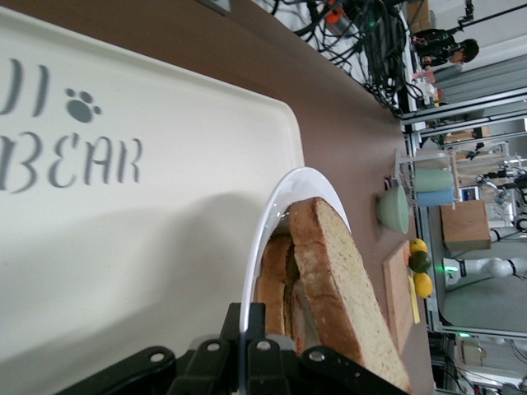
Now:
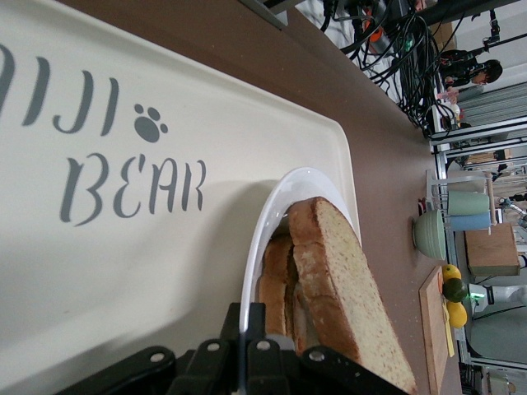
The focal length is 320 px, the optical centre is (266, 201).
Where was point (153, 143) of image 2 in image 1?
[86, 123]
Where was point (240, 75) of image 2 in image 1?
[178, 60]
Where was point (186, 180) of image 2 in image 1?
[121, 156]
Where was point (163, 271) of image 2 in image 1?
[99, 234]
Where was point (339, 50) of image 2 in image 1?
[292, 33]
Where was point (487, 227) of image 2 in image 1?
[450, 202]
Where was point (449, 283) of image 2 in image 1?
[415, 256]
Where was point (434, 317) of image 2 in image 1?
[398, 286]
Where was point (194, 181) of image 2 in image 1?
[130, 157]
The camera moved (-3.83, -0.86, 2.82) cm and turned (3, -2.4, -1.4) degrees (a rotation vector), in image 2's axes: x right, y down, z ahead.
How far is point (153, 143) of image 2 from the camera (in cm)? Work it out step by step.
Match in image 1: (86, 123)
Lens distortion: small
With the camera's turn undone = (86, 123) rotated by (-3, 2.4, 1.4) degrees = (107, 138)
Shift in x = 107 − 153 = -46 px
Pixels from centre = 107 − 266 = -159 px
Depth = (focal length × move right − pixels from centre × move ahead) ÷ shift = (320 × (-3.83) − (-159) × 2.82) ÷ (-46) = (-1225.6 − (-448.38)) ÷ (-46) = -777.22 ÷ (-46) = 16.9 cm
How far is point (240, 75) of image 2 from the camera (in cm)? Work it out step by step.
Match in image 1: (178, 60)
Lens distortion: small
With the camera's turn undone = (178, 60) rotated by (-3, 2.4, 1.4) degrees = (197, 79)
Shift in x = 197 − 240 = -43 px
Pixels from centre = 197 − 266 = -69 px
Depth = (focal length × move right − pixels from centre × move ahead) ÷ shift = (320 × (-3.83) − (-69) × 2.82) ÷ (-43) = (-1225.6 − (-194.58)) ÷ (-43) = -1031.02 ÷ (-43) = 24.0 cm
